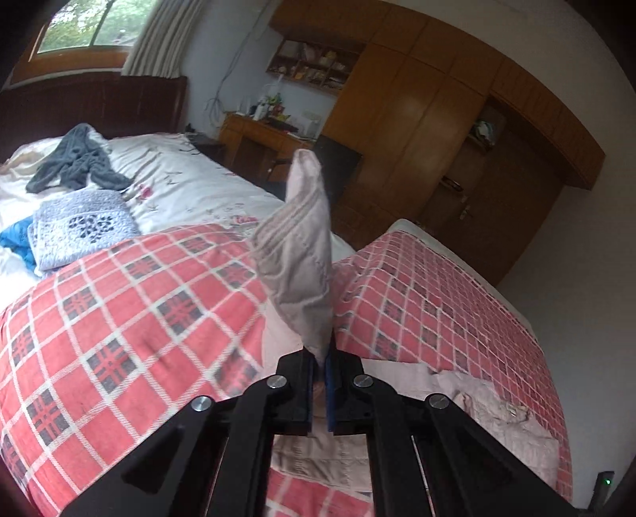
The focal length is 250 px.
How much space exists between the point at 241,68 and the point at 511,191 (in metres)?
3.27

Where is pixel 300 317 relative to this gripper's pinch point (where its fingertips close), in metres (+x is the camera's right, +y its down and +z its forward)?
(-0.007, -0.015, -0.031)

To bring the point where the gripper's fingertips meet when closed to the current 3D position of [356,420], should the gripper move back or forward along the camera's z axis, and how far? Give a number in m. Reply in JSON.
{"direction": "back", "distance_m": 0.065}

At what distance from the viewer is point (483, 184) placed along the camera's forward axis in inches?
80.98

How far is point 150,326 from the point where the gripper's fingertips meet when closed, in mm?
193

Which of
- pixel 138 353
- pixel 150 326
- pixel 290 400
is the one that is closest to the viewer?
pixel 290 400

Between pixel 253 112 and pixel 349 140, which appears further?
pixel 253 112

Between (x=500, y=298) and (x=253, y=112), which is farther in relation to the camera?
(x=253, y=112)

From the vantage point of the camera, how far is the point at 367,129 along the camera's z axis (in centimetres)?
181.7

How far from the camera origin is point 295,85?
2348 millimetres

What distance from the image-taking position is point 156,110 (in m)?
1.40

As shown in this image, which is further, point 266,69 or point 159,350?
point 266,69

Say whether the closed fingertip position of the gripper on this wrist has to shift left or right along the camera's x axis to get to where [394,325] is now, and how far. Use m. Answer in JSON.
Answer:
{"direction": "right", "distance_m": 0.139}

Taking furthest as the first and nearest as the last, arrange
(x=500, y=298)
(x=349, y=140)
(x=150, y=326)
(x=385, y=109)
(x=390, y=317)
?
(x=349, y=140), (x=385, y=109), (x=500, y=298), (x=390, y=317), (x=150, y=326)

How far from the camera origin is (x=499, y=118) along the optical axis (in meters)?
1.38

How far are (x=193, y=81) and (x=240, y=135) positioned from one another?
2.815 ft

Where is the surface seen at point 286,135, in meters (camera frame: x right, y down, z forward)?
(-0.311, -1.340, 2.144)

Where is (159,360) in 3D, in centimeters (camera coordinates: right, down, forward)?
(-15.3, 8.7, 18.9)

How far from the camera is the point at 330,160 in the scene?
191.6 centimetres

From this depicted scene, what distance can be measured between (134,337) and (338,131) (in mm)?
2209

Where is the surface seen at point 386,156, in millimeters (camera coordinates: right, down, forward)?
(585, -974, 1859)

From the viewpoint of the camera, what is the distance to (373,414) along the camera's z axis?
6.4cm

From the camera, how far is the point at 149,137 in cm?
139.6

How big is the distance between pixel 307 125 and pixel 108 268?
9.552ft

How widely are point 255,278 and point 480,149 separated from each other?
2.35m

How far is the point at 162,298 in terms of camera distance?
0.783 feet

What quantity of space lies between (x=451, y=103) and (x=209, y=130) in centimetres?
246.5
